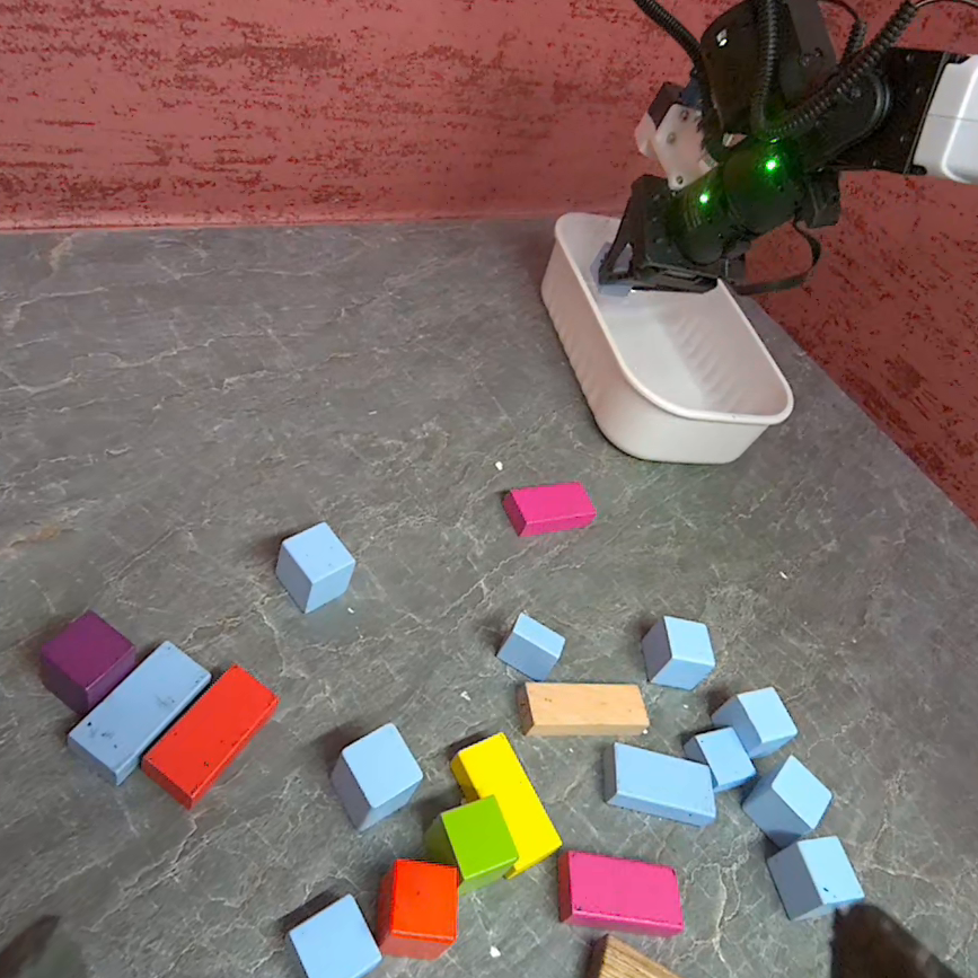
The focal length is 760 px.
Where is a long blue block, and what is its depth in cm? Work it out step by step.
Location: (658, 784)
Edge pixels: (608, 772), (714, 798)
Size in pixels = sqrt((714 - 608)^2 + (798 - 772)^2) = 109 px
Real size: about 6.3 cm
Depth = focal length * real size / size in pixels = 760 * 6.3 / 109 = 43.9 cm
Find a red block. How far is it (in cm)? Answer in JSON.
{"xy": [229, 713], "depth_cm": 36.5}
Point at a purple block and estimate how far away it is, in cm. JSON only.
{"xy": [86, 657], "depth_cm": 34.5}
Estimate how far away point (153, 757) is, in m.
0.342
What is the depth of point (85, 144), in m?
0.544
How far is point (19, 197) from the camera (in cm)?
54.8
